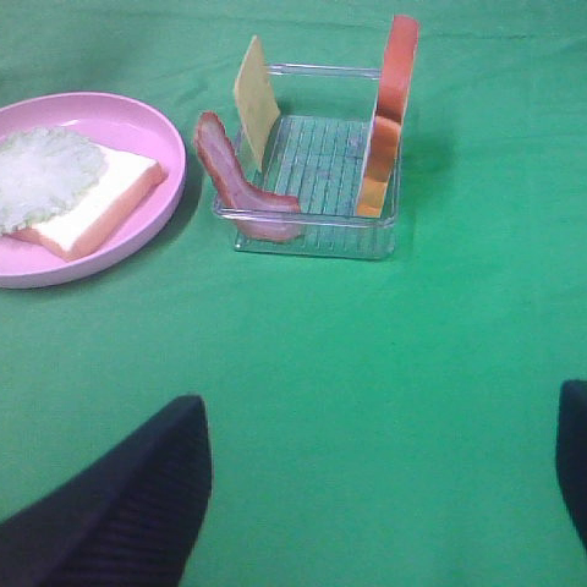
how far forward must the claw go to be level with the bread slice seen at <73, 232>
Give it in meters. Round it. 0.33 meters or so.
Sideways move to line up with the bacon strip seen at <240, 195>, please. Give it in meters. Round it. Close to 0.09 meters left.
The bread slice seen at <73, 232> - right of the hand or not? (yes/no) no
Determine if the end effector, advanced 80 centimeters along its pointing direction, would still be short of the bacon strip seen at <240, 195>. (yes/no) no
